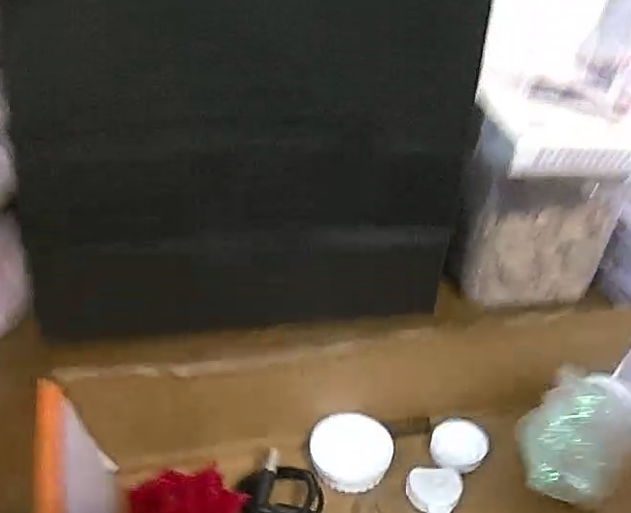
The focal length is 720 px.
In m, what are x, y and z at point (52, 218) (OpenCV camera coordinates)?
(-0.149, -0.024, 0.386)

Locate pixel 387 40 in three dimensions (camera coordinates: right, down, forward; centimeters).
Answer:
(3.5, -11.3, 35.9)

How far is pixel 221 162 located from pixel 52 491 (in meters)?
0.199

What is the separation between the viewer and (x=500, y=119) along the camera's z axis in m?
0.375

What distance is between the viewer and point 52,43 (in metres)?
0.332

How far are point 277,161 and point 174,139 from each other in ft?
0.190

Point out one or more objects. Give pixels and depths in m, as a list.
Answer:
- orange-rimmed cardboard box (48, 468): 0.261 m
- small white cap (436, 492): 0.334 m
- green translucent bag (575, 444): 0.320 m

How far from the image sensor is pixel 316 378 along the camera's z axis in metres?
0.344

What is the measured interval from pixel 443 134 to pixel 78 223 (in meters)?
0.210

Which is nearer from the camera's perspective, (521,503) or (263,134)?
(521,503)

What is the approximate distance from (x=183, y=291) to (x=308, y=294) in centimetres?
7.7

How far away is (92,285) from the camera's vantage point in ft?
1.350

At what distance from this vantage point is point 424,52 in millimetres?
364

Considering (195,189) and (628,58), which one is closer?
(195,189)

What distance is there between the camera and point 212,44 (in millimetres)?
349

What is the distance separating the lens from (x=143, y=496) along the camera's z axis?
30.0 cm

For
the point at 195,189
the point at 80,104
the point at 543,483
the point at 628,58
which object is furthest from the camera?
the point at 628,58

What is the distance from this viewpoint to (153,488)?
0.301 meters
